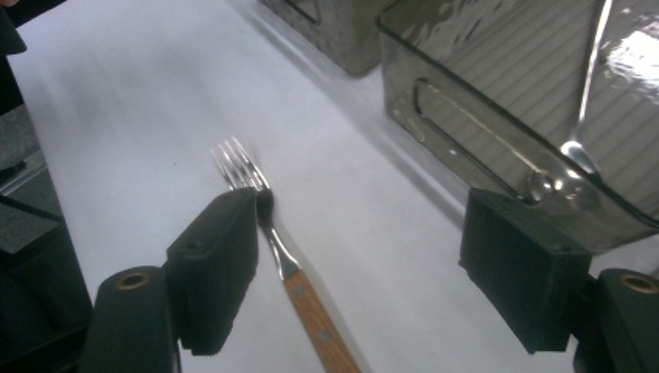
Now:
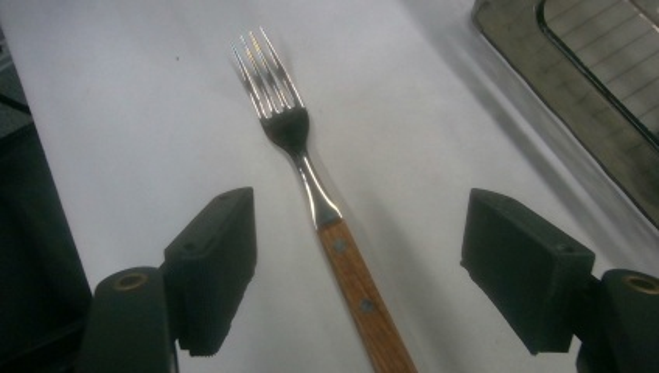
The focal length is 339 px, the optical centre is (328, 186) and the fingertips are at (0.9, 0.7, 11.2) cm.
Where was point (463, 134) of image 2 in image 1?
[389, 194]
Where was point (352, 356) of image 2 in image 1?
out of view
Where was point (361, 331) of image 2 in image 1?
[321, 357]
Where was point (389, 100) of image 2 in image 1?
[332, 176]
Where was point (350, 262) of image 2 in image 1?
[309, 302]
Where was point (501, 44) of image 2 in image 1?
[407, 127]
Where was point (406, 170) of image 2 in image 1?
[349, 226]
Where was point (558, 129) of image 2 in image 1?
[458, 182]
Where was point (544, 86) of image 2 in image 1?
[440, 153]
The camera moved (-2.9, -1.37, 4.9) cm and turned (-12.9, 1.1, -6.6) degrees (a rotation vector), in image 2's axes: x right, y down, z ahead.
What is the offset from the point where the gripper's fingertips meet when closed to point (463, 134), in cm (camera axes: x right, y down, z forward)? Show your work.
In image 1: (389, 194)
Lens distortion: small
With the camera's turn undone = (389, 194) rotated by (12.9, -1.1, 6.6) degrees = (386, 124)
Parallax in x = 386 - 463 = -77 px
Pixels from centre = 386 - 328 = 58 px
Depth = (focal length * move right - pixels from centre * move ahead) / parallax = (339 * (-2.9) - 58 * 4.9) / (-77) = (-983.1 - 284.2) / (-77) = -1267.3 / (-77) = 16.5 cm
Right of the camera = (x - centre x) * depth / focal length = (463 - 328) * 16.5 / 339 = 6.6 cm
Down from the camera = (y - centre y) * depth / focal length = (134 - 186) * 16.5 / 339 = -2.5 cm
Offset = (right, down, depth) - fingertips = (6.6, -2.5, 16.5) - (0.9, 0.7, 11.2) = (5.7, -3.2, 5.3) cm
If I closed now, would that point be between the fingertips? no
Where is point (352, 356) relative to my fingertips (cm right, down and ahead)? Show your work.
In image 1: out of view, so can't triangulate
Depth by eye ≈ 14.5 cm
Right of the camera = (x - centre x) * depth / focal length = (352 - 328) * 14.5 / 339 = 1.0 cm
Down from the camera = (y - centre y) * depth / focal length = (356 - 186) * 14.5 / 339 = 7.3 cm
Offset = (right, down, depth) - fingertips = (1.0, 7.3, 14.5) - (0.9, 0.7, 11.2) = (0.1, 6.6, 3.3) cm
If I closed now, would that point be between the fingertips? no
